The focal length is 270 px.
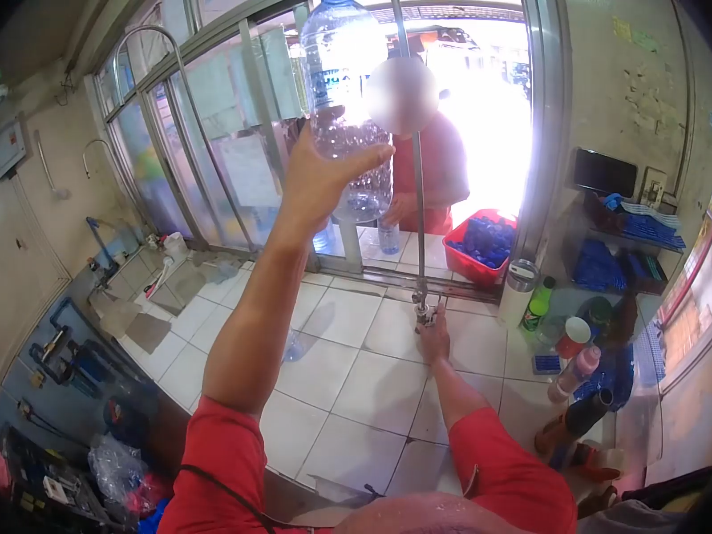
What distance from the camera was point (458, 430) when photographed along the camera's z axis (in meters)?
0.381

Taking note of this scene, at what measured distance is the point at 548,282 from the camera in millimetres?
551

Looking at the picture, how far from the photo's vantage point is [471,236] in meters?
0.894

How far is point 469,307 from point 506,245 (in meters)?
0.252

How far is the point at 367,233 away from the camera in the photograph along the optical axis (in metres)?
1.149

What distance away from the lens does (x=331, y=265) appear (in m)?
1.013

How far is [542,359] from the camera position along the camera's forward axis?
0.576 m

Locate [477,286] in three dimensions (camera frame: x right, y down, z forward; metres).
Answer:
(0.392, 0.063, 0.820)

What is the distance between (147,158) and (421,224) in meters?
1.617

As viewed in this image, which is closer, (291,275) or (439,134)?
(291,275)

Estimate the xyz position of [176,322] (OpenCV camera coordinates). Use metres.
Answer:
(-0.729, 0.228, 0.921)

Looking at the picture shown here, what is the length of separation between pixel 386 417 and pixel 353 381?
13.1 cm

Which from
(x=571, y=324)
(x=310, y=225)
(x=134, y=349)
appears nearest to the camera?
(x=310, y=225)

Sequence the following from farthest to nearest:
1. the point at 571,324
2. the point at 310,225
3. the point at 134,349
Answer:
1. the point at 134,349
2. the point at 571,324
3. the point at 310,225

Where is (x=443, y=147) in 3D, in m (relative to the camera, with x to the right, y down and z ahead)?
(0.329, -0.445, 0.915)

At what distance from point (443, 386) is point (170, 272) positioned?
1.362 meters

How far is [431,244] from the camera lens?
105.0cm

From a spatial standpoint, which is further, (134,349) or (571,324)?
(134,349)

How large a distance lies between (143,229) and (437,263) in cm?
176.3

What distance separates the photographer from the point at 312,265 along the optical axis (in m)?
1.023

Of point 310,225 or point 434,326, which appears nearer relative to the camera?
point 310,225

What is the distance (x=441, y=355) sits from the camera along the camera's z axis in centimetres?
62.5

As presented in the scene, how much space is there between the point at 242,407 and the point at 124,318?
4.214 ft
